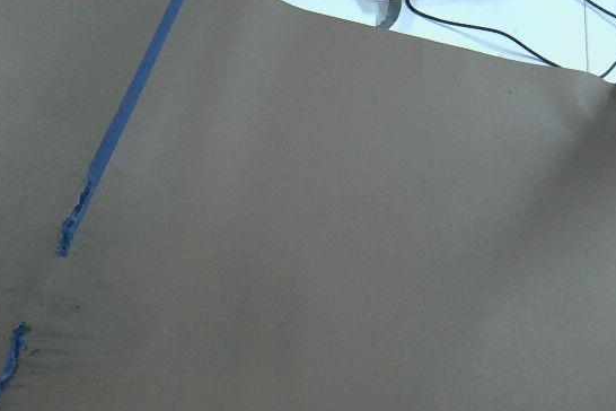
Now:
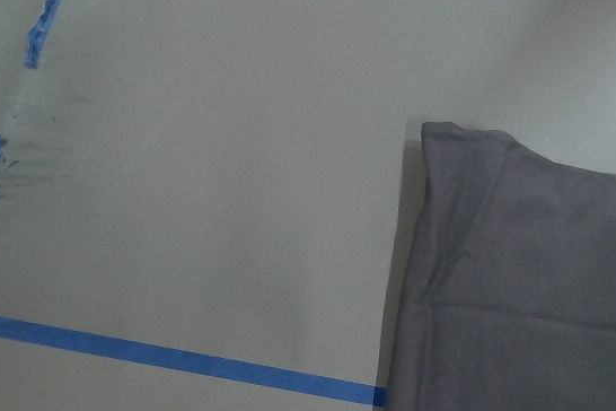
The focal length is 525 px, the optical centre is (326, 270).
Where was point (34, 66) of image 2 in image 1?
[64, 254]
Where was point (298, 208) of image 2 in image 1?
[308, 397]
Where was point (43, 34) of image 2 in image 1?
[75, 223]
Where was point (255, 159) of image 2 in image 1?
[267, 347]
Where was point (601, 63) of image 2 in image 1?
[598, 249]
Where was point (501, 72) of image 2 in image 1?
[503, 259]
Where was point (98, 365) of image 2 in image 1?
out of view
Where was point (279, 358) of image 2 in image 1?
out of view
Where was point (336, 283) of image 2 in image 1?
out of view
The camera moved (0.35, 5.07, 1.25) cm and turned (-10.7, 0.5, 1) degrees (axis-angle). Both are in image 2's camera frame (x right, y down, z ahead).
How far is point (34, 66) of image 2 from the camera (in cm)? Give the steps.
In image 1: (64, 254)
Lens distortion: small
Without the rotation = (64, 254) rotated by (10.7, -0.5, -1) degrees = (51, 159)
Shift in y = 159 - 66 = 93 px
Pixels from centre = 159 - 270 = -111 px
Depth = (focal length * move down - pixels from centre * move ahead) / shift = (525 * 5.07 - (-111) * 1.25) / 93 = (2661.75 - (-138.75)) / 93 = 2800.5 / 93 = 30.1 cm
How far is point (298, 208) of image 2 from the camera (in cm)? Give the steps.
In image 1: (308, 397)
Lens distortion: small
Without the rotation = (308, 397) rotated by (10.7, -0.5, -1) degrees = (305, 297)
Shift in y = 297 - 208 = 89 px
Pixels from centre = 297 - 270 = 27 px
Depth = (focal length * move down - pixels from centre * move ahead) / shift = (525 * 5.07 - 27 * 1.25) / 89 = (2661.75 - 33.75) / 89 = 2628 / 89 = 29.5 cm
